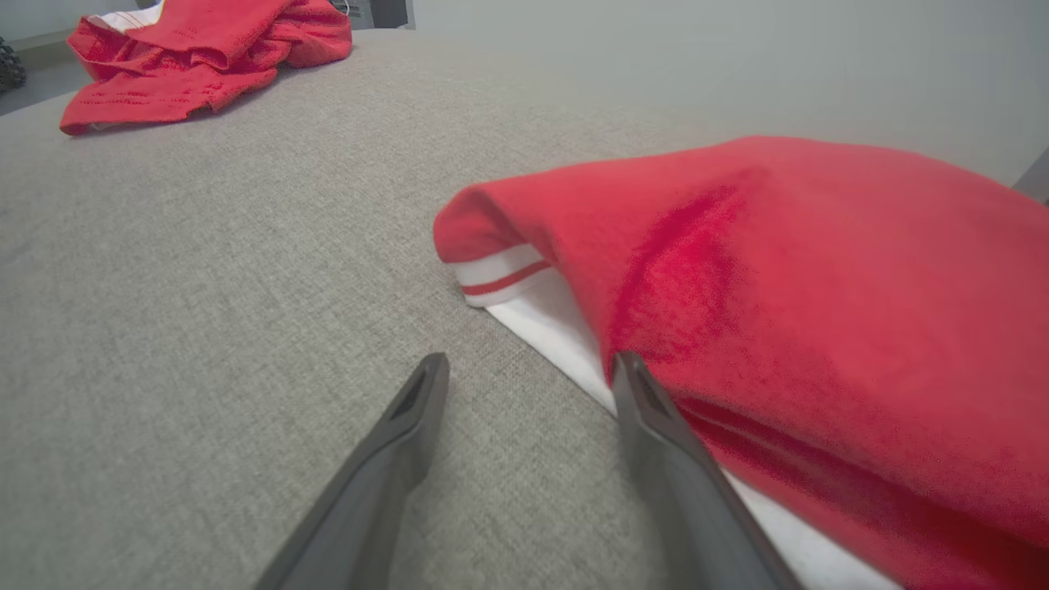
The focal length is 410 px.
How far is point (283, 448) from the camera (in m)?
0.10
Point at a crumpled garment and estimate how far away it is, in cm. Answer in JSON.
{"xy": [206, 49], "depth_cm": 23.3}
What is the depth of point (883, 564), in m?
0.08
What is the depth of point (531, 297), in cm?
12.0
